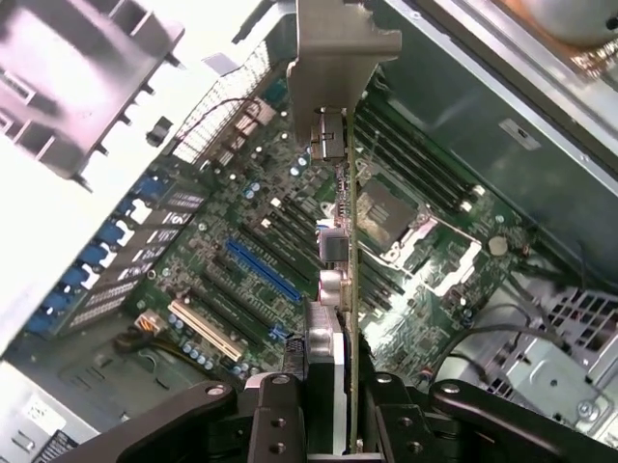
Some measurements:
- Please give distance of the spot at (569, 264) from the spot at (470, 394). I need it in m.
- Roughly 0.374 meters in a straight line.
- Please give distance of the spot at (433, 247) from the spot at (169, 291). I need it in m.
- Roughly 0.268 meters in a straight line.
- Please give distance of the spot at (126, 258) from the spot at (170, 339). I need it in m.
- Roughly 0.121 meters in a straight line.
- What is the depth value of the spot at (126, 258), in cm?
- Looks like 29.7 centimeters.
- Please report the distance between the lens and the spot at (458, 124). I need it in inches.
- 12.6 inches from the camera.
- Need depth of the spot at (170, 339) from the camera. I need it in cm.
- About 38.2 centimeters from the camera.
